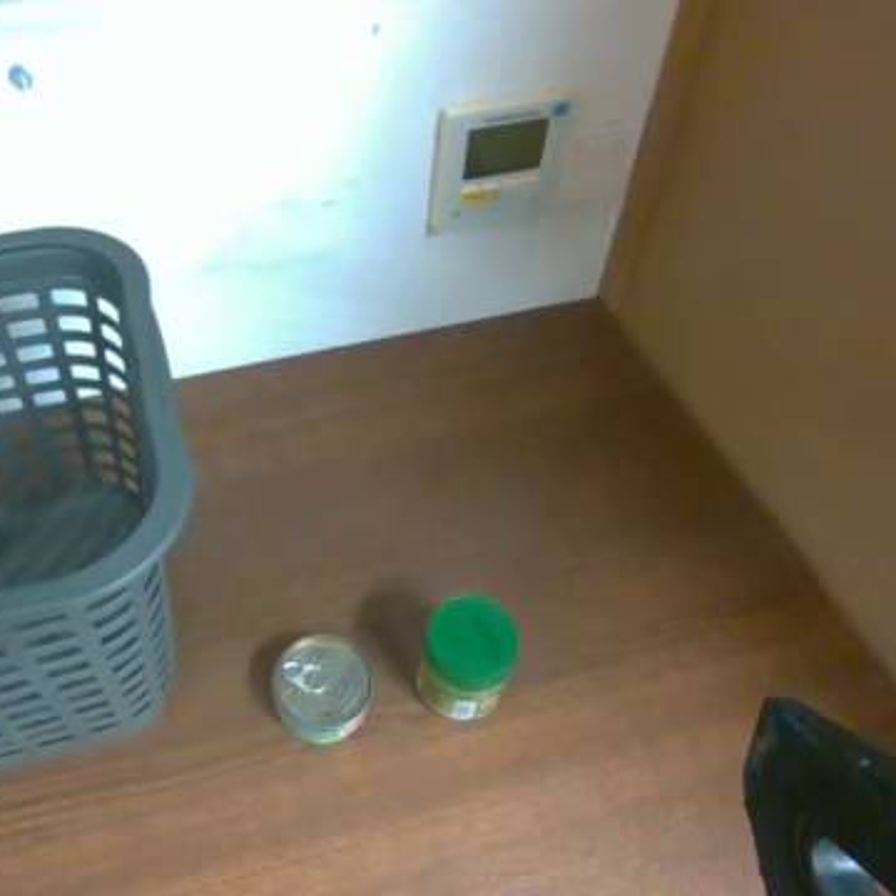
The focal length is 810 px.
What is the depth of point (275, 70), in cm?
64.3
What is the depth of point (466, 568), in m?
0.708
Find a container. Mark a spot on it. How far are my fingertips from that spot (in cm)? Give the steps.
Where the fingertips would meet: at (332, 741), depth ≈ 9.5 cm
Container: at (471, 643), depth ≈ 57.2 cm
Forward = object depth - fingertip depth = 57.2 - 9.5 = 47.7 cm
Right of the fingertips ≈ 9.8 cm
Down from the fingertips ≈ 10.6 cm
Straight-line distance = sqrt(forward^2 + right^2 + down^2) = sqrt(47.7^2 + 9.8^2 + 10.6^2) = 49.8 cm
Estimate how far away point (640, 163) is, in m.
0.803
